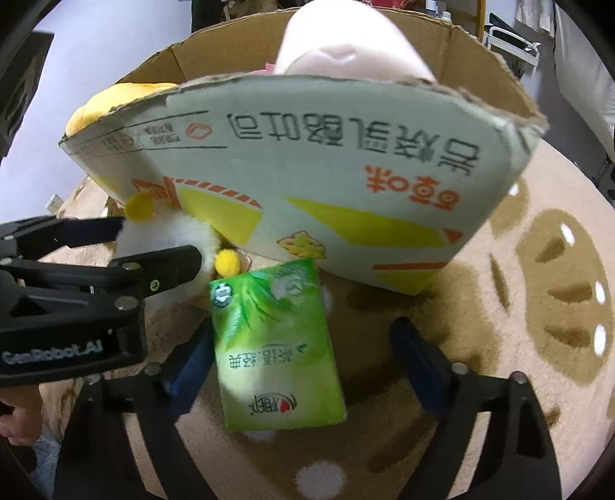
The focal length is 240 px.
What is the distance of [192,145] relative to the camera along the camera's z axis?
6.1cm

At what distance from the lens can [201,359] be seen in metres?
0.085

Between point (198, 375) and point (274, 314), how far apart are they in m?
0.042

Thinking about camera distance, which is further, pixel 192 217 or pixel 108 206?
pixel 108 206

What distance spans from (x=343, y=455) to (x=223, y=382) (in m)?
0.072

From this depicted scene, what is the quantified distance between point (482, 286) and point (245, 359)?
0.443 feet

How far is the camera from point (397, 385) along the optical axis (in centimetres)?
10.0

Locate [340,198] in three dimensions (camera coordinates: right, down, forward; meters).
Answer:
(0.010, -0.016, 0.066)

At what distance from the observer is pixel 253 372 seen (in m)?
0.085

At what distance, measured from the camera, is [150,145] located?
0.214 feet

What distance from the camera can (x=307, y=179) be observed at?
0.063 metres

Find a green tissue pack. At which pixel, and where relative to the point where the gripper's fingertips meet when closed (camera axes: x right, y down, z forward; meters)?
(273, 350), offset (-0.014, 0.001, -0.041)

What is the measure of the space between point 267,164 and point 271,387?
79mm

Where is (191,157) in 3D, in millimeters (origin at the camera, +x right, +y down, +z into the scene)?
(-38, -32, 67)

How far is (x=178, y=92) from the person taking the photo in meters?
0.041

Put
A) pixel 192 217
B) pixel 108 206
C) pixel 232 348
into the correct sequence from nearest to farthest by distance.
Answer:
pixel 232 348
pixel 192 217
pixel 108 206

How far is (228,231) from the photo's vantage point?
120 mm

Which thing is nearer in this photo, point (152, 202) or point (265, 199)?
point (265, 199)
